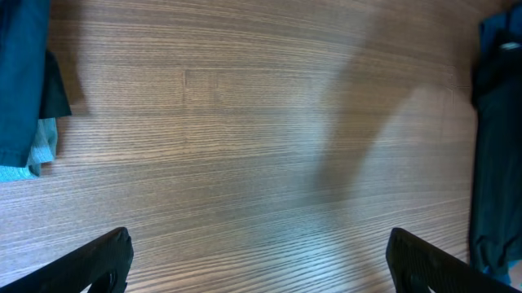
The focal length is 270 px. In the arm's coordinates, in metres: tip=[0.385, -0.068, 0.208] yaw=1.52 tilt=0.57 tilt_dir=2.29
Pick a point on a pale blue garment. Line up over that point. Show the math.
Pale blue garment: pixel (42, 153)
Going straight down, the gripper lands at: (178, 163)
Offset right in the image ≈ -0.117 m
Offset up in the image ≈ 0.016 m
Image right, in the arm's axes = (cos(yaw), sin(yaw)) = (cos(1.52), sin(1.52)) = (0.051, 0.999)
Image up, in the arm's axes = (-sin(yaw), cos(yaw)) = (-0.999, 0.051)
Move = offset right × image right + offset up × image up = -0.117 × (0.051, 0.999) + 0.016 × (-0.999, 0.051) = (-0.022, -0.116) m
New position = tip + move = (0.385, -0.068) + (-0.022, -0.116) = (0.363, -0.184) m
Length of the move = √((-0.022)² + (-0.116)²) = 0.118 m
Lined up already (within 0.02 m)? 0.118 ≥ 0.02, so no
